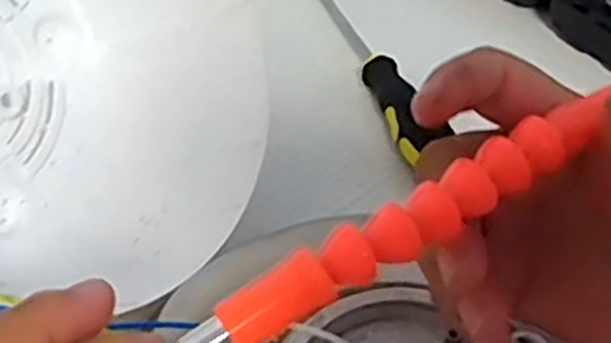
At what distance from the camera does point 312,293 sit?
0.194m

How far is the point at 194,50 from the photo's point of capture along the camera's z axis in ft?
1.463

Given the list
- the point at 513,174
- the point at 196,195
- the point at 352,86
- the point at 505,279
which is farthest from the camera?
the point at 352,86

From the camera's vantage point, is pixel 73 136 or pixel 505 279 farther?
pixel 73 136

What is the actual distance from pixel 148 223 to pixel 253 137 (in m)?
0.074

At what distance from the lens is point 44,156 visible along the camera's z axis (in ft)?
1.439

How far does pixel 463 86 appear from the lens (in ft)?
0.732

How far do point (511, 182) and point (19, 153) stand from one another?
292 millimetres

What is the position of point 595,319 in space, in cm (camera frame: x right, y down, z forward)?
(9.5, 4.8, 26.6)

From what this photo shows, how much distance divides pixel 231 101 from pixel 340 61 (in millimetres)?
112

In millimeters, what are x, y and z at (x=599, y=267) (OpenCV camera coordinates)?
(93, 30, 256)

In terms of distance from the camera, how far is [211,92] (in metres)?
0.443

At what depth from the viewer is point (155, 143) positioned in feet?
1.464

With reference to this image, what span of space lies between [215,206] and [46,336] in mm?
212

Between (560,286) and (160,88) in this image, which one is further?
(160,88)

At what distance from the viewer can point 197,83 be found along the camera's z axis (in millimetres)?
445

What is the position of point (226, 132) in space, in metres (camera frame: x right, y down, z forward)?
(-0.042, -0.021, 0.432)

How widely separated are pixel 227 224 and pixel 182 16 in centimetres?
12.8

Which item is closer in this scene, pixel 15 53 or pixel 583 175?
pixel 583 175

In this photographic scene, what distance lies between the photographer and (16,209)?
425 mm

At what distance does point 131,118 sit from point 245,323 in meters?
0.281

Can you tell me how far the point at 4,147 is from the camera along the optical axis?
418 millimetres

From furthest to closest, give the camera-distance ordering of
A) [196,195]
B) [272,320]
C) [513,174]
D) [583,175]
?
[196,195], [583,175], [513,174], [272,320]
